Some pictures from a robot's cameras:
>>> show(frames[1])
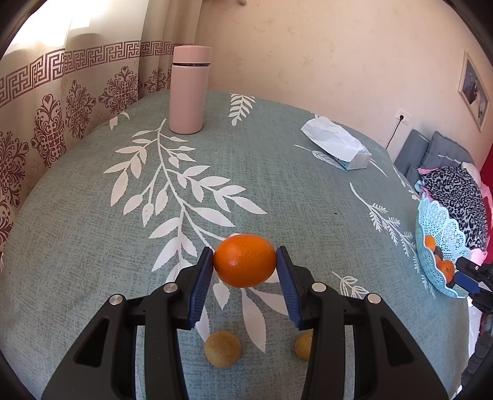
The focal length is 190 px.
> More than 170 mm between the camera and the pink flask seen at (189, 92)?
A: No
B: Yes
B
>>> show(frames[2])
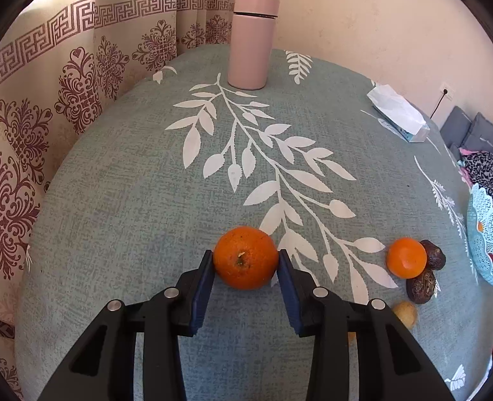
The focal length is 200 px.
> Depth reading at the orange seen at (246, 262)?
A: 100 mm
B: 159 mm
A
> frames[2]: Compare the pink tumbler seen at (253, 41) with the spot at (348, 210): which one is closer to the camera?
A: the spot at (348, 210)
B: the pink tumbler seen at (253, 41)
A
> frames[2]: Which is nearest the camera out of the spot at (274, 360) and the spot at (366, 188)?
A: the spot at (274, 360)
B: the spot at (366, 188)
A
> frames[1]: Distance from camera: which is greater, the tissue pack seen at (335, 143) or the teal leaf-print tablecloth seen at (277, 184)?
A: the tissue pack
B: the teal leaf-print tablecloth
A
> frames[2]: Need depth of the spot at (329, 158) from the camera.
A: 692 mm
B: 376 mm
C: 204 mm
C
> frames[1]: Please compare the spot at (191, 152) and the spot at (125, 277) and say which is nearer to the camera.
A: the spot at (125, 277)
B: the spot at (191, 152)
A
